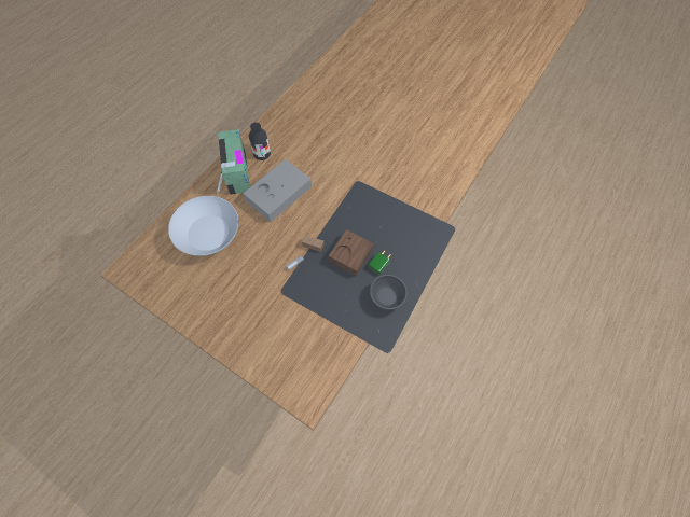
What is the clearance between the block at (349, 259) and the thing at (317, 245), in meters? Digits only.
0.033

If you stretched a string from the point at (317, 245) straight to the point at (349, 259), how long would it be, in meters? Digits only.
0.100

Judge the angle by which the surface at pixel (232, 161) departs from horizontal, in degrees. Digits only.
0

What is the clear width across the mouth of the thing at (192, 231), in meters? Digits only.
0.185

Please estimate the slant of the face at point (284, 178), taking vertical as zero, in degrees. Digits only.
90

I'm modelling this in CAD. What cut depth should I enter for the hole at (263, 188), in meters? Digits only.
0.012

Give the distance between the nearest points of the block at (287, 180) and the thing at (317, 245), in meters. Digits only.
0.112

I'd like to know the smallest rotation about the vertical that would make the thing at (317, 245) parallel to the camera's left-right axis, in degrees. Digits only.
19

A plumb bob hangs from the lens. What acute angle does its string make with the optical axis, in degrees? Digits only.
26

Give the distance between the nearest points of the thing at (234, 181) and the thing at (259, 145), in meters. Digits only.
0.023

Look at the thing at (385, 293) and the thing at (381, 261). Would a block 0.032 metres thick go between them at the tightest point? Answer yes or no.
no

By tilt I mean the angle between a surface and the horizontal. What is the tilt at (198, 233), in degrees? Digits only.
0

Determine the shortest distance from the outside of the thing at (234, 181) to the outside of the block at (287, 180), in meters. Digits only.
0.014

